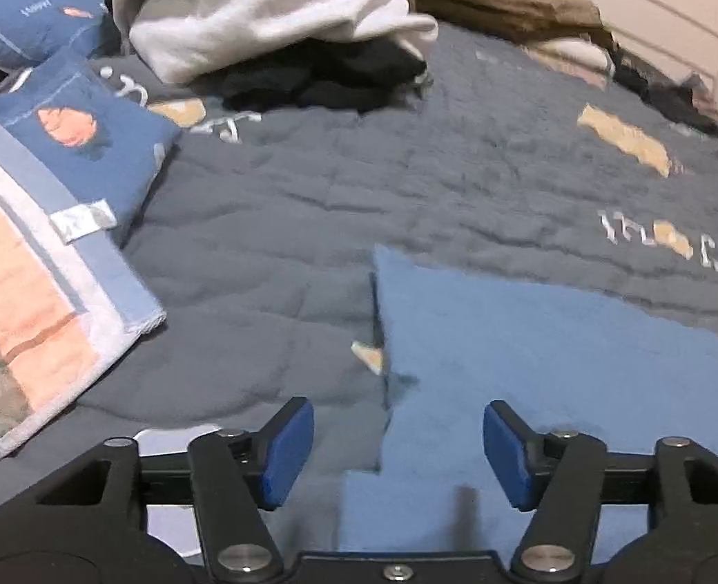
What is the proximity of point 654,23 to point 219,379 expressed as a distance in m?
1.91

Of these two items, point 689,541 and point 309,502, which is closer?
point 689,541

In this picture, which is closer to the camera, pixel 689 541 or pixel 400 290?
pixel 689 541

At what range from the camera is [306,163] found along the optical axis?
0.44 m

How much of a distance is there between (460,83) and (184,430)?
731 mm

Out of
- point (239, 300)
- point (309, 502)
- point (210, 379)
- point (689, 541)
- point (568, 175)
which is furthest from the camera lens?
point (568, 175)

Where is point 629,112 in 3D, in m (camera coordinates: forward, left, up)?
(1.012, -0.610, 0.409)

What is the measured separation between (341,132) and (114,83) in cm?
24.6

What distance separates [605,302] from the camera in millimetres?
346

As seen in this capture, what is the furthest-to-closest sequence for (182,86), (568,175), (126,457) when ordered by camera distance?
(568,175)
(182,86)
(126,457)

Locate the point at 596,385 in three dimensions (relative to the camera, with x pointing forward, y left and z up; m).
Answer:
(0.292, -0.145, -0.058)

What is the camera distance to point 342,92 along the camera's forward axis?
55.8 centimetres

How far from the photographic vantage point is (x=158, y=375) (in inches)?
9.72

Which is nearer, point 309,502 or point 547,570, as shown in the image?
point 547,570

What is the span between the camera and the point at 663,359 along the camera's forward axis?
0.33m

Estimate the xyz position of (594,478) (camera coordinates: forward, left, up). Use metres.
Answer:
(0.081, -0.041, -0.033)

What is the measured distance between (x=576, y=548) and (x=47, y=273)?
0.29 meters

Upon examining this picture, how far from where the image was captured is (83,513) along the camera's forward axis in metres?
0.07

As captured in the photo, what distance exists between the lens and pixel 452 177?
1.595ft

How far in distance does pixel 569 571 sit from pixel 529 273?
1.160 ft

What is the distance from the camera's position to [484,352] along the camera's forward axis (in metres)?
0.29

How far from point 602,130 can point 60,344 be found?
34.43 inches

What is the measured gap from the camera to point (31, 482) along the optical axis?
183 millimetres
